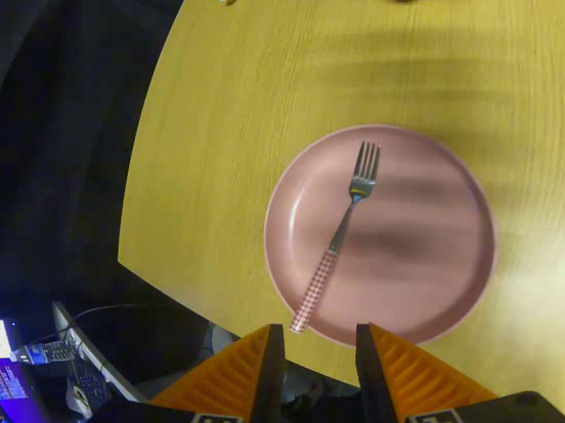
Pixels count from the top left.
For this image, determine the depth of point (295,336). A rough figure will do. 0.34 meters
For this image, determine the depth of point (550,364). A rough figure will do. 0.19 meters
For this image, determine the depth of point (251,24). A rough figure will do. 0.41 meters
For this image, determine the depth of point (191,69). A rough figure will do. 0.47 meters
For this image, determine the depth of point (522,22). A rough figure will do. 0.20 meters
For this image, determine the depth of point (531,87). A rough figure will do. 0.21 meters
